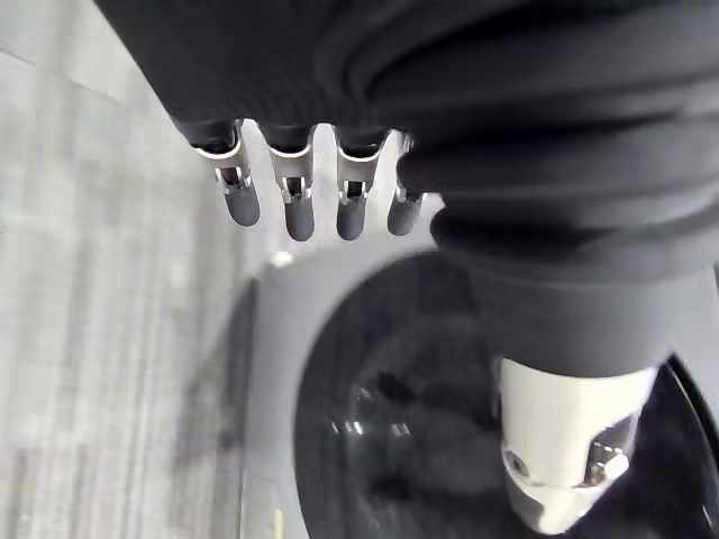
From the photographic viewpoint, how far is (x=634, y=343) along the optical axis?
2.67 inches

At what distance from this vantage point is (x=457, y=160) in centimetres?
6.4

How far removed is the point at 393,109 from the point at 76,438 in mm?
627

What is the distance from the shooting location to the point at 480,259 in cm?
6.6

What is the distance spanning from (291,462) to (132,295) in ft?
1.195

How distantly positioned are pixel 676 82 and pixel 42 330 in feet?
2.121

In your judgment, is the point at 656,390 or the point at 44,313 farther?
the point at 44,313

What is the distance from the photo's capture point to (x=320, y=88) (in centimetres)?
7.6

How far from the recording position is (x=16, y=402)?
43.2cm

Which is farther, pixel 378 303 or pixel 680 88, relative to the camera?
pixel 378 303

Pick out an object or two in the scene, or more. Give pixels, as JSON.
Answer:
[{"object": "door", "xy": [427, 394]}]

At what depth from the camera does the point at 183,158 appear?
2.084 feet

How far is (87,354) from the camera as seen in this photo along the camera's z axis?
0.494 metres

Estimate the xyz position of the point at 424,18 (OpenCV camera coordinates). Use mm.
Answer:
(8, -40, 52)

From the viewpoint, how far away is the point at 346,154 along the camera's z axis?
13.2 centimetres

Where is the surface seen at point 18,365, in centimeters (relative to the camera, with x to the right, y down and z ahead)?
(-45.5, 11.0, 44.0)

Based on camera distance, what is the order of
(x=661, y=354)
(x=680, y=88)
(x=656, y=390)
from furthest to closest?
(x=656, y=390), (x=661, y=354), (x=680, y=88)

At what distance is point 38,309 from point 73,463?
21.6cm
